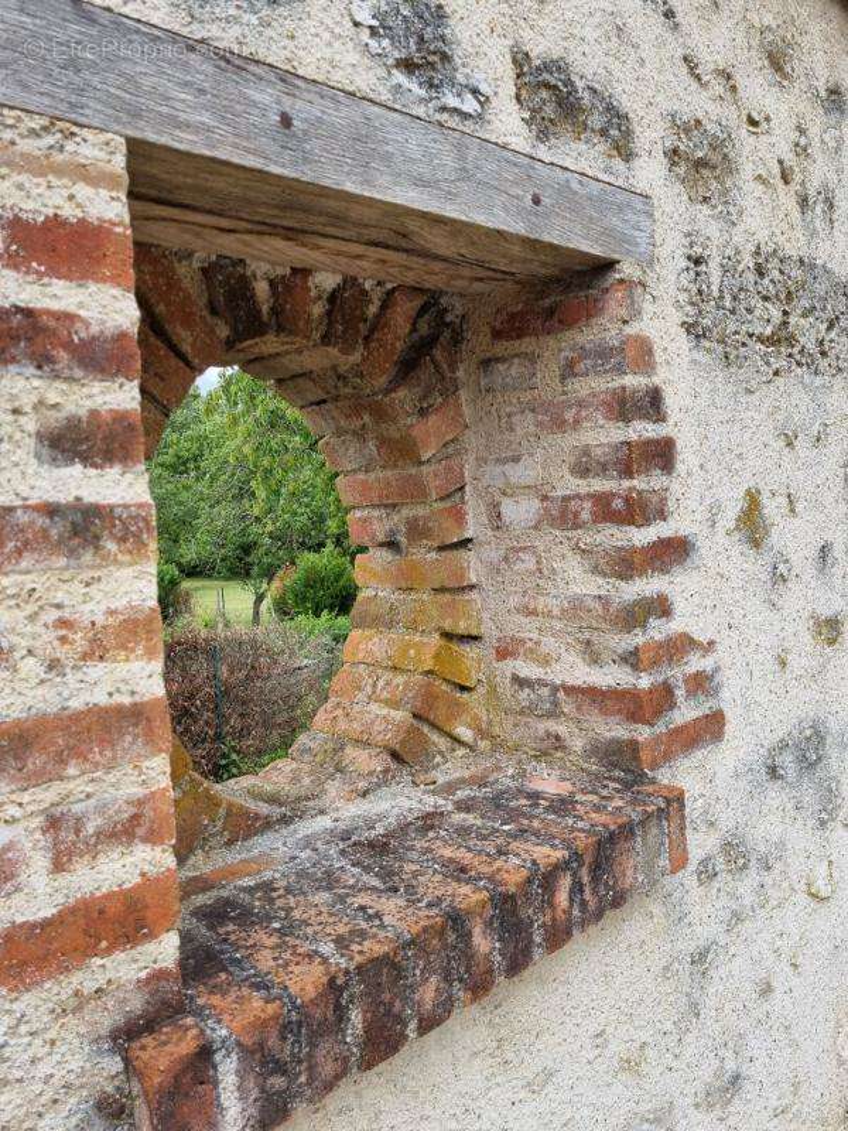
distance from the arched brick opening located at (382, 487) to the red brick located at (296, 981) is roughly 0.7 m
The depth of the arched brick opening located at (382, 487) minus the depth of the red brick located at (296, 981) comes out to 0.4 m.
Relative to the camera, point (731, 178) sits at a depth of 1.8 m.
Straight-line distance, point (551, 310) to point (741, 827): 0.7 m.
The estimated distance from point (731, 178) to point (383, 626) is 0.7 m.
